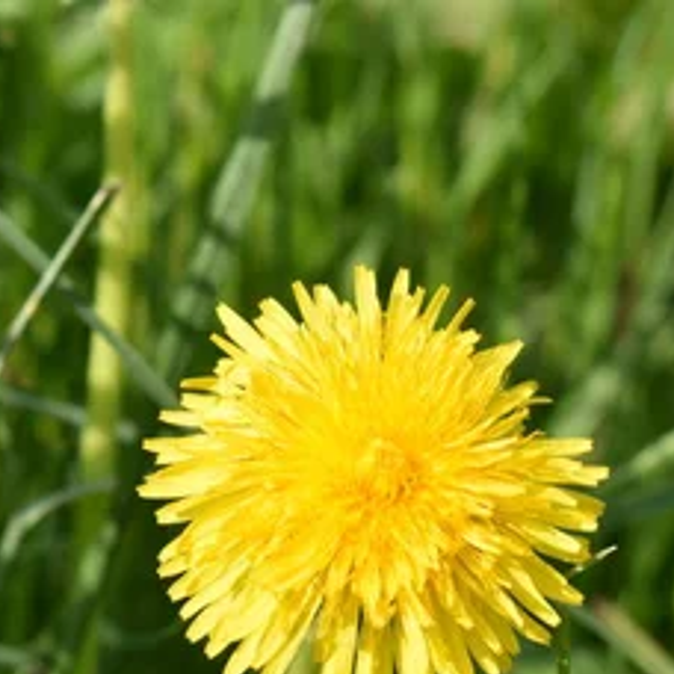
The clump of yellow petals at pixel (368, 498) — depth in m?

0.327 m

